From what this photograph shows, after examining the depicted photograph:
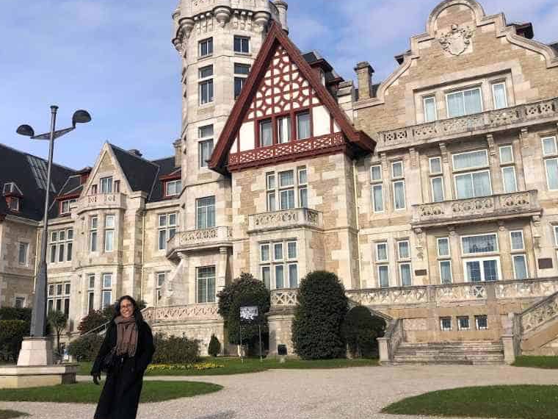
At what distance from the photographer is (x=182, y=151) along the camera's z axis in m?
39.3

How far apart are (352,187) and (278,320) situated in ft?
28.9

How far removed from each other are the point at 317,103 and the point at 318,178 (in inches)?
163

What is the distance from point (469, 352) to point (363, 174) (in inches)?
496

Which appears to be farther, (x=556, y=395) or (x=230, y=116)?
(x=230, y=116)

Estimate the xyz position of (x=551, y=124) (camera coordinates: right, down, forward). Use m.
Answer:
(12.35, -3.85, 27.80)

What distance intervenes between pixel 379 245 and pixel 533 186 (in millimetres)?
7666

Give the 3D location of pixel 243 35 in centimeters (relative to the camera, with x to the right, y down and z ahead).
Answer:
(-225, -1092, 3722)

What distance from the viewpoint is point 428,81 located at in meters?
31.1

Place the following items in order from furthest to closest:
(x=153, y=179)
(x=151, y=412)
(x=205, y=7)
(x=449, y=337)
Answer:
(x=153, y=179) → (x=205, y=7) → (x=449, y=337) → (x=151, y=412)

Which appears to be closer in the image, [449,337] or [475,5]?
[449,337]

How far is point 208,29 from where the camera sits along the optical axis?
3729 cm

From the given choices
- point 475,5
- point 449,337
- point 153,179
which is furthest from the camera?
point 153,179

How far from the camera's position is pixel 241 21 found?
37357 millimetres

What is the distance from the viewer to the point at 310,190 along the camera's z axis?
103ft

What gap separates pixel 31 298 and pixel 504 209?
33625 millimetres

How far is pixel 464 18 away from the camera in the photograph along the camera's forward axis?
101ft

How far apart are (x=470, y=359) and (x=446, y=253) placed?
9004mm

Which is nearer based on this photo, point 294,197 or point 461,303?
point 461,303

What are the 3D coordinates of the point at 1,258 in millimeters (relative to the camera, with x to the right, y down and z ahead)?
(-20039, 3526, 41689)

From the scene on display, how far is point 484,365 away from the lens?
65.1ft

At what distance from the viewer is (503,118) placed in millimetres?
28428

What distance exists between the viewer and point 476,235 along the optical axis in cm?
2854
